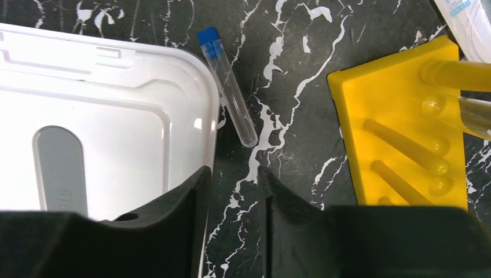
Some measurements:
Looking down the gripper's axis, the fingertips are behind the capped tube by 6 centimeters.
